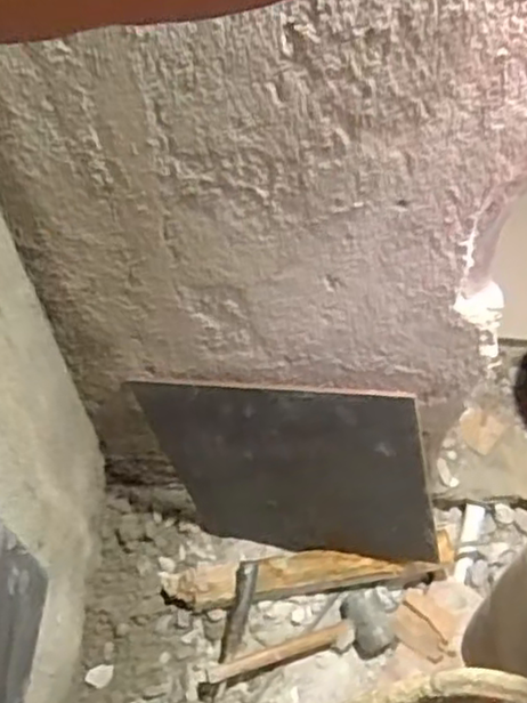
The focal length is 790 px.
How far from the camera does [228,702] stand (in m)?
1.207

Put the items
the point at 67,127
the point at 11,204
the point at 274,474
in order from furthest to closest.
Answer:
the point at 274,474 > the point at 11,204 > the point at 67,127

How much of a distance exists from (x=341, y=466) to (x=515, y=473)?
1.437 ft

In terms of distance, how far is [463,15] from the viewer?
633 millimetres

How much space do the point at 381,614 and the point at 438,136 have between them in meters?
0.817

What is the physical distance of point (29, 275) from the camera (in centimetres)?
95.6

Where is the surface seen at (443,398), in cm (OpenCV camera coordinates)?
(24.7, 6.9, 108.3)

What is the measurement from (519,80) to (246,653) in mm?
958

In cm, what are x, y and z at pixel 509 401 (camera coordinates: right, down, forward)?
(46.5, 9.8, 148.5)

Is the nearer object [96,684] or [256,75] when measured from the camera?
[256,75]

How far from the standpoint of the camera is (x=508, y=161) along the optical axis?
743 mm

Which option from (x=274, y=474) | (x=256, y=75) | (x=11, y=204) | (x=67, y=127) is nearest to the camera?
(x=256, y=75)

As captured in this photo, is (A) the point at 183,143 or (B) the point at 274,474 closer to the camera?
(A) the point at 183,143

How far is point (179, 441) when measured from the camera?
3.794 ft

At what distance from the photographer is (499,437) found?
55.87 inches

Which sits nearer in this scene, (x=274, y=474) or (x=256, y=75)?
(x=256, y=75)

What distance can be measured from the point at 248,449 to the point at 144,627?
415 mm

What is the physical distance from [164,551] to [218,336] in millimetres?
540

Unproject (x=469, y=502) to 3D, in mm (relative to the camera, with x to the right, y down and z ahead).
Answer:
(366, 271, 1372)

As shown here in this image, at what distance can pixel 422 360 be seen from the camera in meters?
1.014

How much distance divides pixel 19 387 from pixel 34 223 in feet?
0.653

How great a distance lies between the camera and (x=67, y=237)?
0.891m

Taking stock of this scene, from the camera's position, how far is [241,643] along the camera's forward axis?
127.0cm
